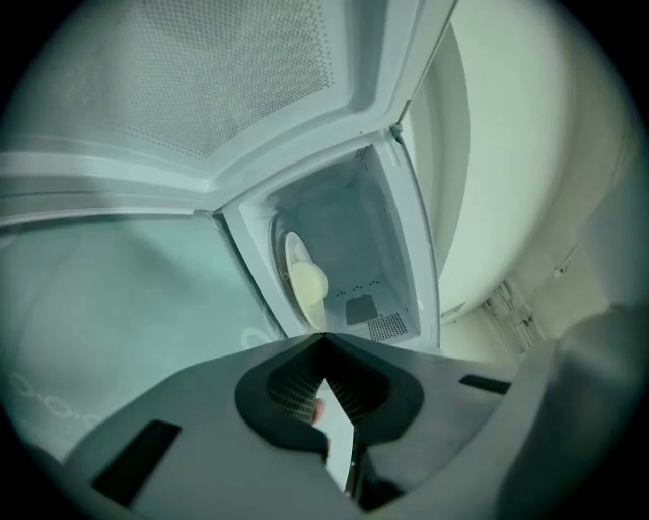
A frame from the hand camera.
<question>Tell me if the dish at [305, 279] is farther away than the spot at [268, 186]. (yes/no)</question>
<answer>yes</answer>
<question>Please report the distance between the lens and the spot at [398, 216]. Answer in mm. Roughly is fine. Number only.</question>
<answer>162</answer>
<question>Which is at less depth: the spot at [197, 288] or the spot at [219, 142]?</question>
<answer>spot at [219, 142]</answer>
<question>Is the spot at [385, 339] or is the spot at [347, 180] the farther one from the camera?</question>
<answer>spot at [347, 180]</answer>
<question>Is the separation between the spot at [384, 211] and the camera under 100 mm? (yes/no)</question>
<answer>no</answer>
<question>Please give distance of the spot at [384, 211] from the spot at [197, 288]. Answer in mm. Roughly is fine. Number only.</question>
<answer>318</answer>
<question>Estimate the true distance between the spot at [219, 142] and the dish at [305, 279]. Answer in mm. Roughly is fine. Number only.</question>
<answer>197</answer>
